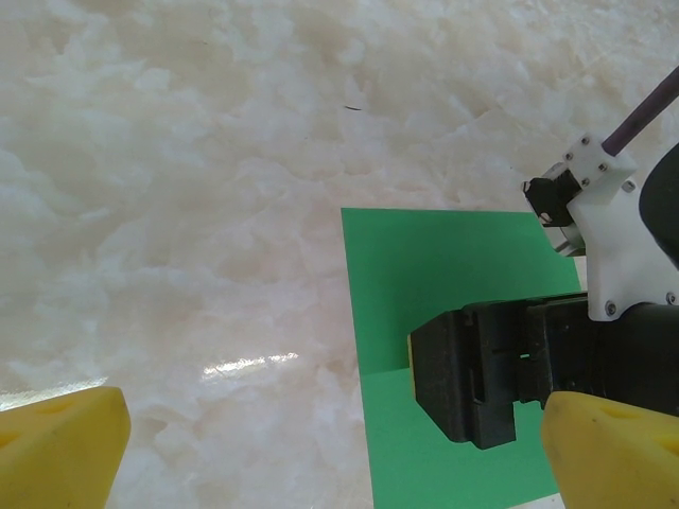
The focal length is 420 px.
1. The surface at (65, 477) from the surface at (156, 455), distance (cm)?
Roughly 14 cm.
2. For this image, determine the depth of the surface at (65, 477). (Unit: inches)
3 in, roughly.
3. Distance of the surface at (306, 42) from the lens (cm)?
Somewhere near 28 cm.
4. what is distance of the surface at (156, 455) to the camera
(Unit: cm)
Roughly 20 cm.
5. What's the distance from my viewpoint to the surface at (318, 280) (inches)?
Somewhere near 10 in.
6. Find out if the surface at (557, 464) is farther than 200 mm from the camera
No.
